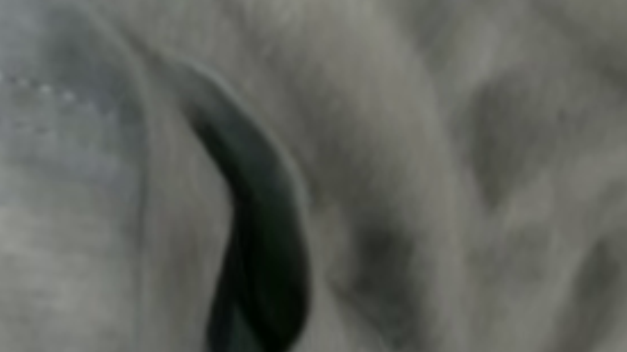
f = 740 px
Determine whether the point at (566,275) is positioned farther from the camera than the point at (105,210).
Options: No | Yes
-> Yes
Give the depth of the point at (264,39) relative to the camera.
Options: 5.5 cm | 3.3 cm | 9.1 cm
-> 9.1 cm
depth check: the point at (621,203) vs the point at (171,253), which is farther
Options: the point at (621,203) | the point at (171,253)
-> the point at (621,203)
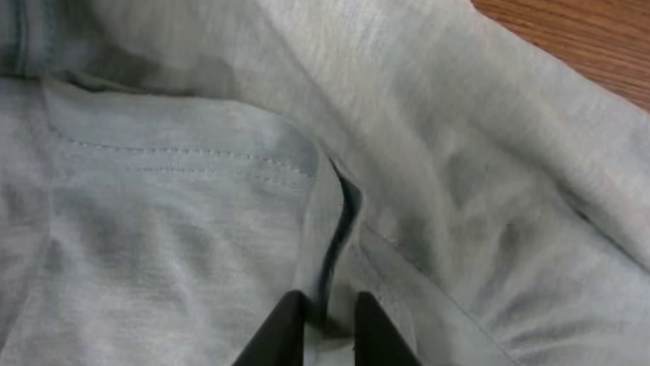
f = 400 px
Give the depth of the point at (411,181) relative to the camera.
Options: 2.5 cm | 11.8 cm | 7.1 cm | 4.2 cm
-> 11.8 cm
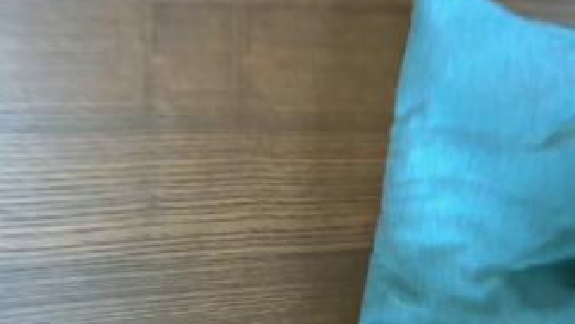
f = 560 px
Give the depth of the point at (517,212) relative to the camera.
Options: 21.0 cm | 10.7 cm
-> 21.0 cm
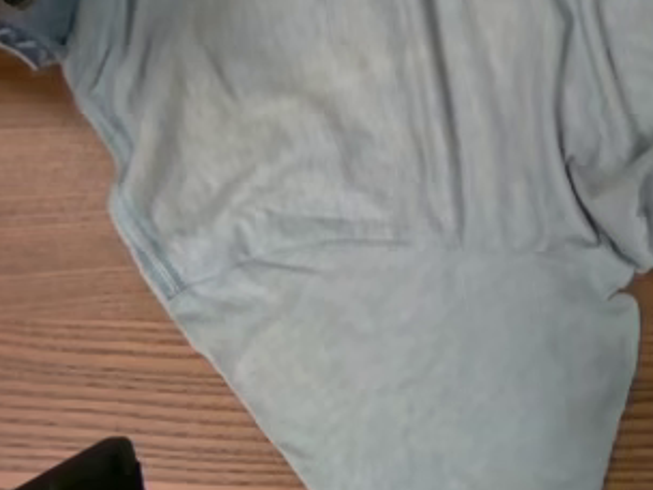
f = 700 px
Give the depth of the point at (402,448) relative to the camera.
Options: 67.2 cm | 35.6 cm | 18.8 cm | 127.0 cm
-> 35.6 cm
